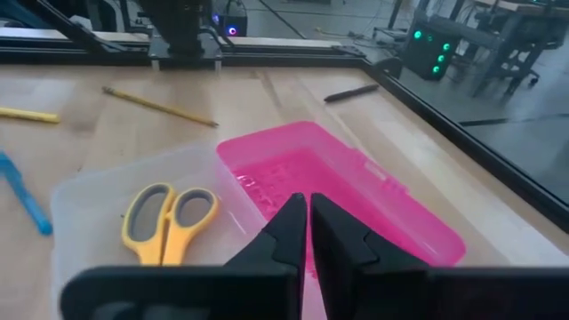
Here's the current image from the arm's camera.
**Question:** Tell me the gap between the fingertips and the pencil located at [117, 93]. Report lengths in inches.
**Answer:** 16.1in

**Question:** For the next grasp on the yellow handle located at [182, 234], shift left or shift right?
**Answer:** left

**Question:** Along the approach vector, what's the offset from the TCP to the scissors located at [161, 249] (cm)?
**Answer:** 8.4cm

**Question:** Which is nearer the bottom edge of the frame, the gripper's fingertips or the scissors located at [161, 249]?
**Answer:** the scissors located at [161, 249]

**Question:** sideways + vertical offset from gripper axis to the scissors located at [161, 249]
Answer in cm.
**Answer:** left 10.3cm, down 8.5cm

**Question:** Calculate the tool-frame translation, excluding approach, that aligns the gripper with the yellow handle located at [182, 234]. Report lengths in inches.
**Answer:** left 3.5in, down 3.1in

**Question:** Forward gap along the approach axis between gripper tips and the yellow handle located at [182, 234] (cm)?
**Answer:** 9.6cm

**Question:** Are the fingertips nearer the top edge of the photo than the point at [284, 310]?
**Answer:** yes

